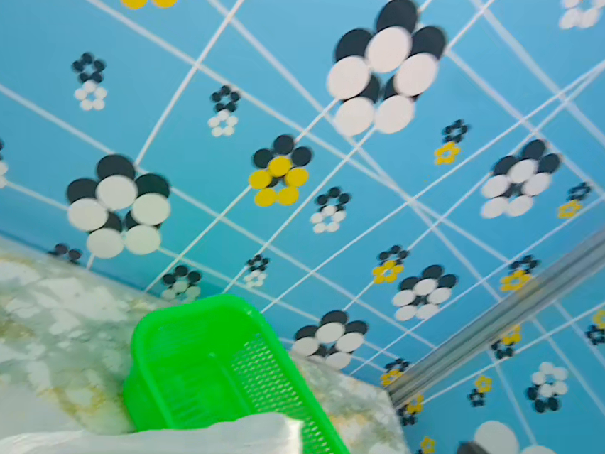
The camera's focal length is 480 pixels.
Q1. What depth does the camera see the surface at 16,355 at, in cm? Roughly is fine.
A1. approx. 52 cm

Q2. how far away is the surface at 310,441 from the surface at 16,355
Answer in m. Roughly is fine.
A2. approx. 0.41 m

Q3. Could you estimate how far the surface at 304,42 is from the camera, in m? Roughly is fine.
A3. approx. 0.58 m

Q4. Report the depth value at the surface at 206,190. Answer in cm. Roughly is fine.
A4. approx. 68 cm

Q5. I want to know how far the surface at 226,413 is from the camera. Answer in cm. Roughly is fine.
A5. approx. 70 cm

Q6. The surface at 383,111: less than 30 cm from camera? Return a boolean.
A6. false

